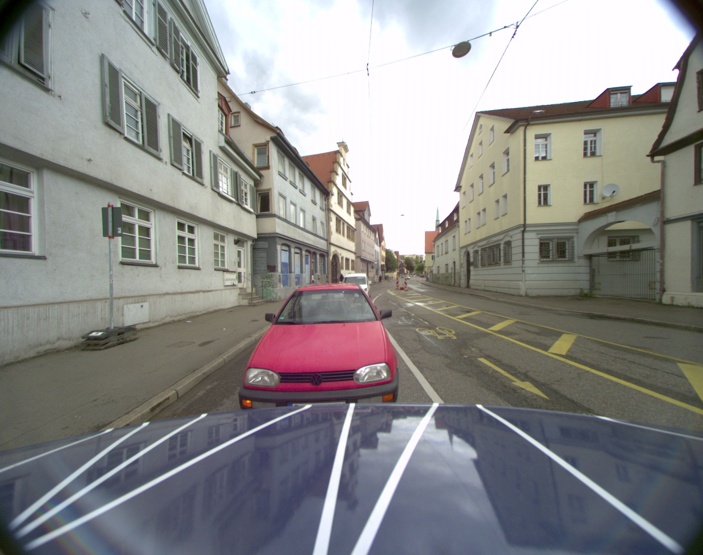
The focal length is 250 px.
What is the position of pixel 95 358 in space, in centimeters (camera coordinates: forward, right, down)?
(478, -499, 151)

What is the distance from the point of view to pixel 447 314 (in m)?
10.2

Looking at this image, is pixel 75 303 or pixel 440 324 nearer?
pixel 75 303

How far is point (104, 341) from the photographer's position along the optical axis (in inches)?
194

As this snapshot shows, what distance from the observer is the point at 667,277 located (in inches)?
410

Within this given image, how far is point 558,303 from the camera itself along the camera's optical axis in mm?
12850

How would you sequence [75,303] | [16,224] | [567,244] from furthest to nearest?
[567,244]
[75,303]
[16,224]

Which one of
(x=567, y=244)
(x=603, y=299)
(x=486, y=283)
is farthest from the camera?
(x=486, y=283)

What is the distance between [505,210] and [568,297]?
6.95m

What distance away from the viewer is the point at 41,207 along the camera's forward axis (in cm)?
460

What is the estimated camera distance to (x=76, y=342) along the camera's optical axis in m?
5.03

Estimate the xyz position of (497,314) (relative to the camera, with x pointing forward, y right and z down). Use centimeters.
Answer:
(1036, 604, 142)

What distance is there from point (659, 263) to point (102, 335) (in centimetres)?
1977

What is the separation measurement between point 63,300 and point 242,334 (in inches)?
138

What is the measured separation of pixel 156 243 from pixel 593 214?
21.0 metres

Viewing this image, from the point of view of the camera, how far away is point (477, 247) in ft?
74.1

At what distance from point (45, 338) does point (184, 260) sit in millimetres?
4413

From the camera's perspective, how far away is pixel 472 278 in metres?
24.2

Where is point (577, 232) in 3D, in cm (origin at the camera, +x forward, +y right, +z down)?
(1510, 1376, -292)

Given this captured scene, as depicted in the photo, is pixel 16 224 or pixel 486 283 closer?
pixel 16 224

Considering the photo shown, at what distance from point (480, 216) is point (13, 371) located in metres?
26.0

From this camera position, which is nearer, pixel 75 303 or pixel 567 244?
pixel 75 303

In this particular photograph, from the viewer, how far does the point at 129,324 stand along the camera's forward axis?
244 inches
